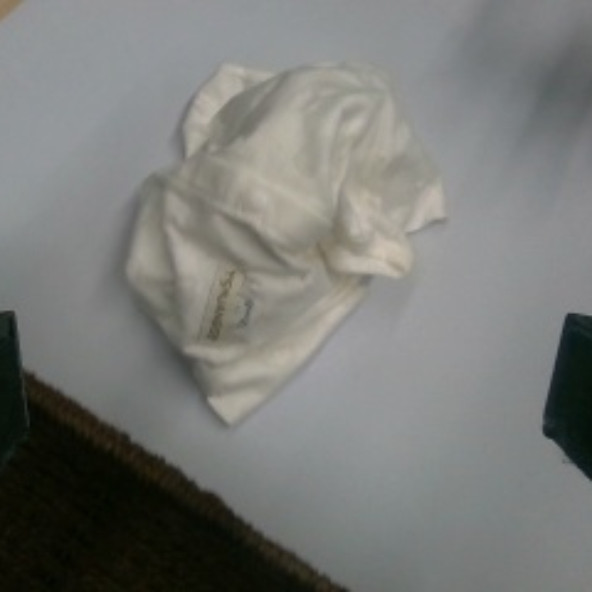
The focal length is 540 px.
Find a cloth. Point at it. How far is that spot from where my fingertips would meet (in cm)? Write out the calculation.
Where the fingertips would meet: at (282, 331), depth ≈ 11.4 cm
Cloth: at (282, 223), depth ≈ 24.8 cm
Forward = object depth − fingertip depth = 24.8 − 11.4 = 13.4 cm
Right of the fingertips ≈ 1.1 cm
Down from the fingertips ≈ -4.1 cm
Total distance = √(forward² + right² + down²) = √(13.4² + 1.1² + (-4.1)²) = 14.1 cm
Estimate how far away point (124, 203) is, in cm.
34.4
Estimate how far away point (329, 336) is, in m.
0.318
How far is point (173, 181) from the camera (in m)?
0.277
